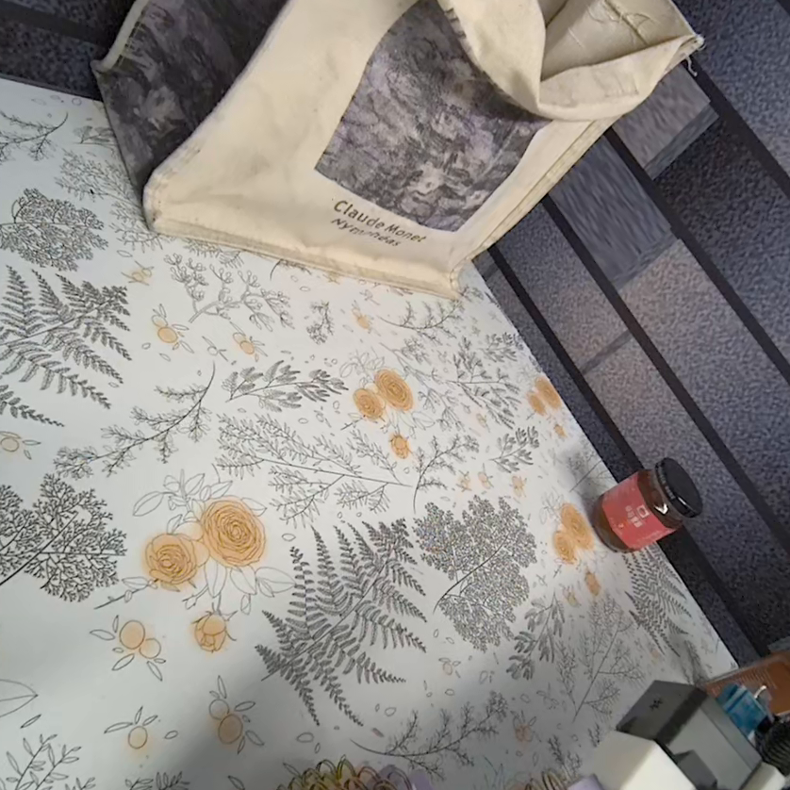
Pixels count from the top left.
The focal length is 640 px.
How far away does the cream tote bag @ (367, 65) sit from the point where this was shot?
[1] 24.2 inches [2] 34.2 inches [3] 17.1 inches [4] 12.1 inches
3
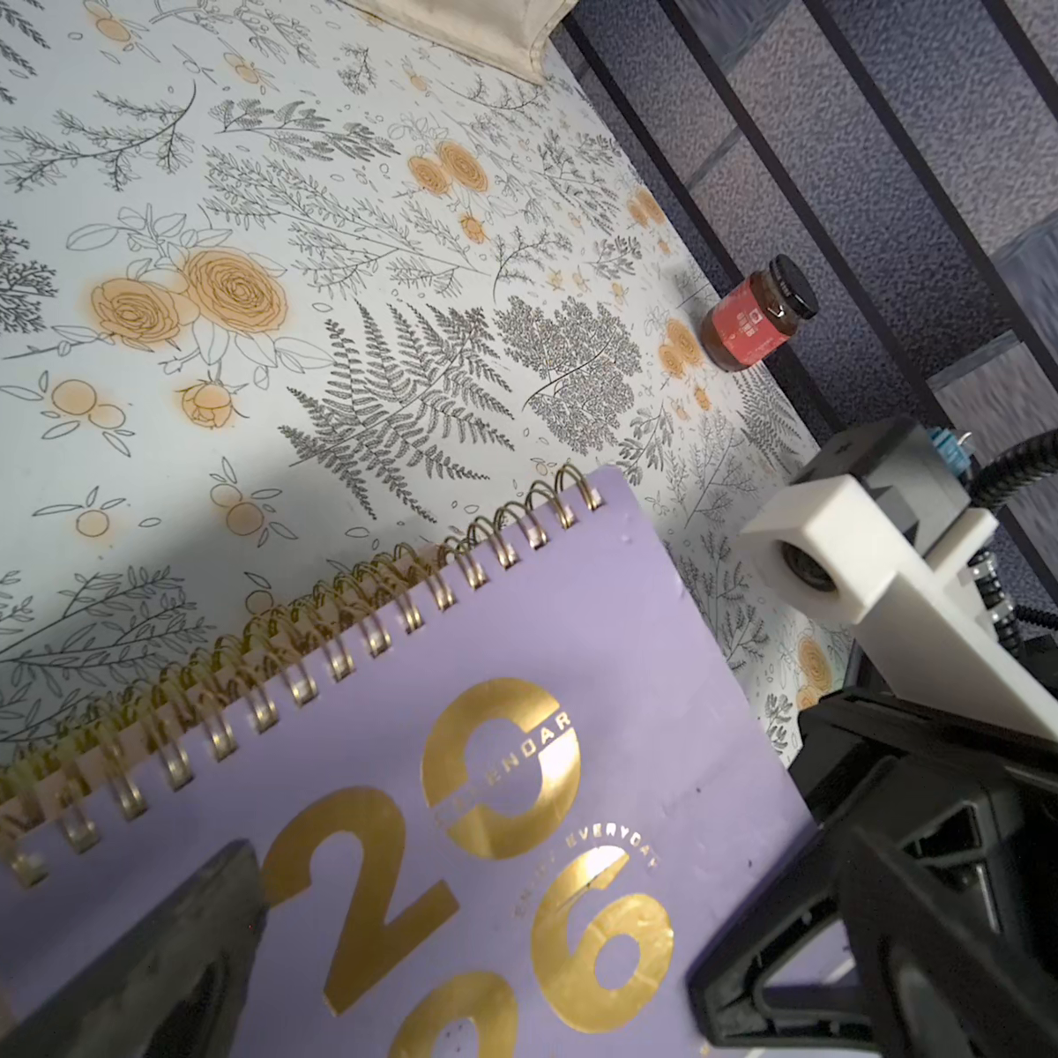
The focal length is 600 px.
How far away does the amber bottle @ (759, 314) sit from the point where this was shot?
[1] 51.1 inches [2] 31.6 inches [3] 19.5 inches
3
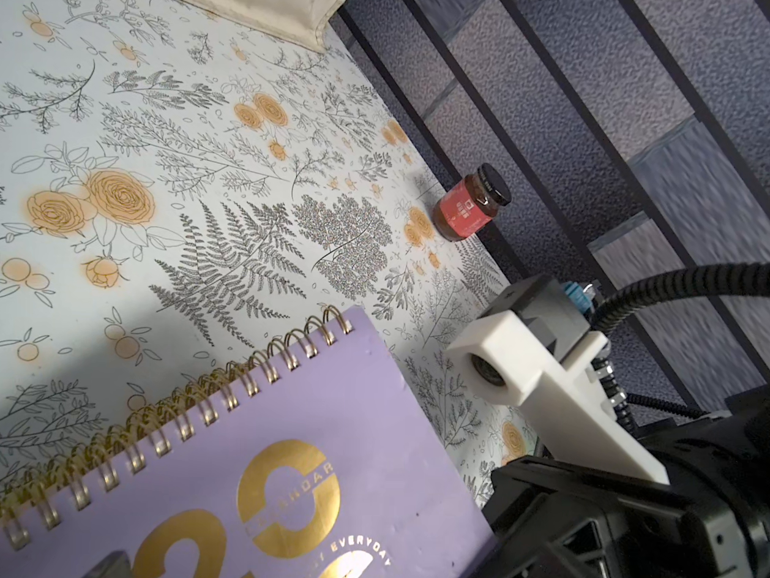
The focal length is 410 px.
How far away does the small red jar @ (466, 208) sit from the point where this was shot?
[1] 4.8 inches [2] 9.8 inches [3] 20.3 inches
3
